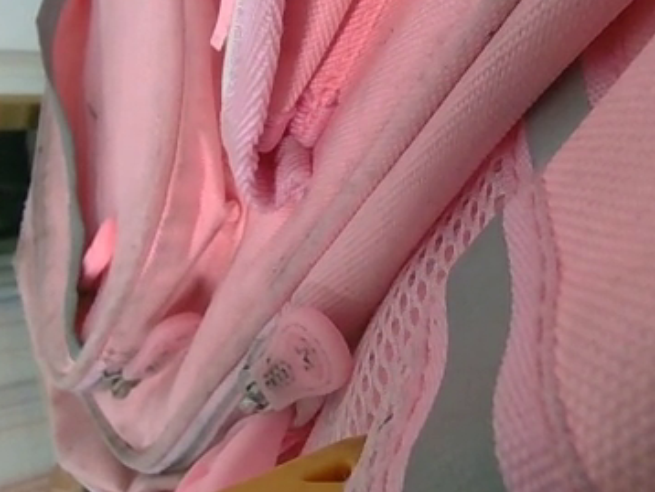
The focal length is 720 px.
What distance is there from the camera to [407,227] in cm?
12.3

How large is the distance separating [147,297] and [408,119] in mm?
125

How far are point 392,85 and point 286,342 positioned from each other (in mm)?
54

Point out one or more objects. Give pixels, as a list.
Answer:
- grey strip [452, 397]

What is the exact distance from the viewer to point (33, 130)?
725 mm

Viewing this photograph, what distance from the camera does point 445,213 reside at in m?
0.121

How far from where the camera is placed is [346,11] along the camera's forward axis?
0.453 ft

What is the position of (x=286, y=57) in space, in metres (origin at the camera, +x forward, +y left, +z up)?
(0.147, 0.008, 0.039)

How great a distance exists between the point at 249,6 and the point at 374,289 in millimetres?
63

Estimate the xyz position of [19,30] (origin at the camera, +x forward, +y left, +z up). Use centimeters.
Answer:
(60.0, 25.0, 17.7)

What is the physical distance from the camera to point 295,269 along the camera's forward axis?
0.483 ft

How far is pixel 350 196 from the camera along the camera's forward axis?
132 mm

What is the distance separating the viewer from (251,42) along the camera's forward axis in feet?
0.480

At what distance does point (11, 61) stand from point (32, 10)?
0.221ft

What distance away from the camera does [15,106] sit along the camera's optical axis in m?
0.687
